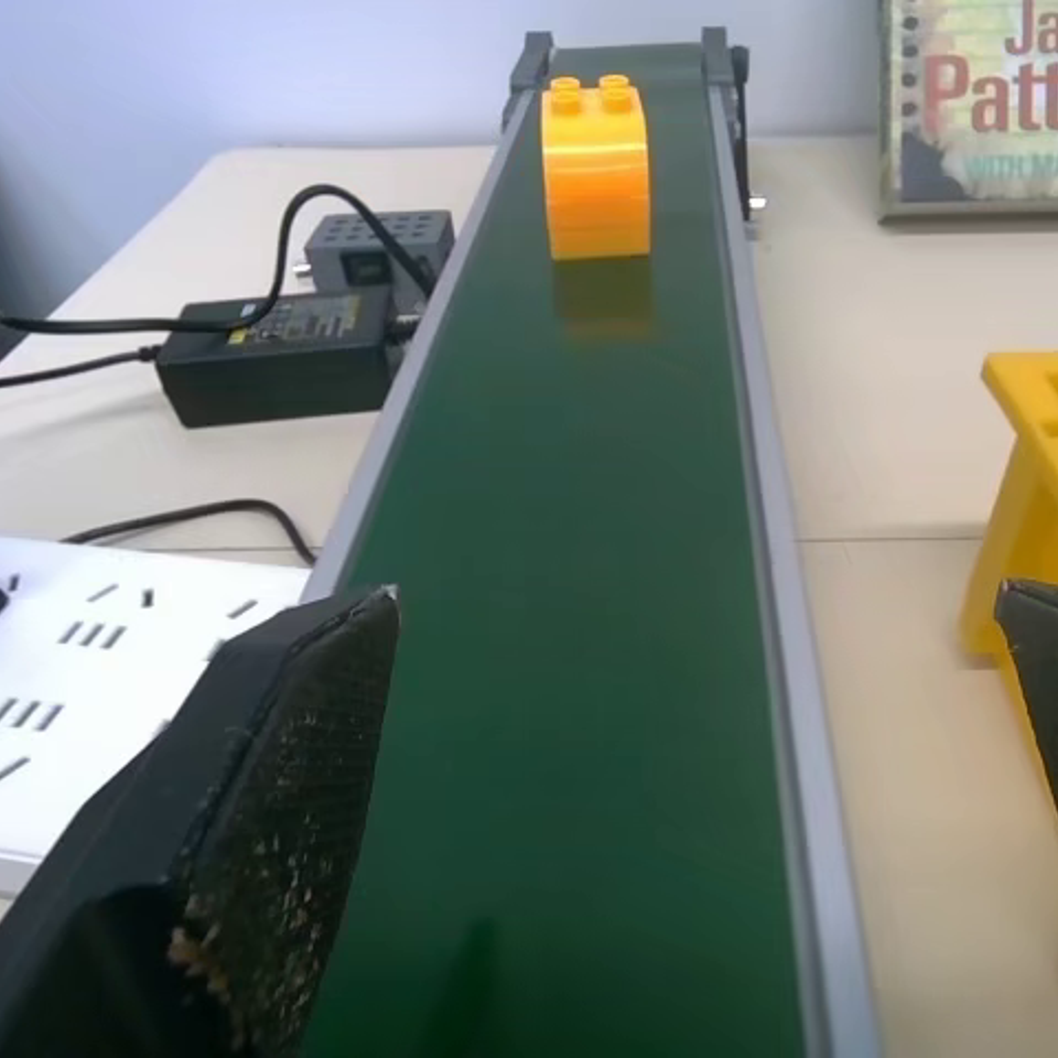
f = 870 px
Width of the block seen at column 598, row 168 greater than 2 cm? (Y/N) Y
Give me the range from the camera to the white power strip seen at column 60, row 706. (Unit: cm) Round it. Depth: 21 cm.
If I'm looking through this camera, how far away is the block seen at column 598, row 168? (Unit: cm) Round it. Somewhere near 26 cm.
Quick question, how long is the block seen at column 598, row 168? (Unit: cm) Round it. Approximately 6 cm.
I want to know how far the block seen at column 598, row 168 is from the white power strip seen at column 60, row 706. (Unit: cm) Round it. They're about 21 cm apart.
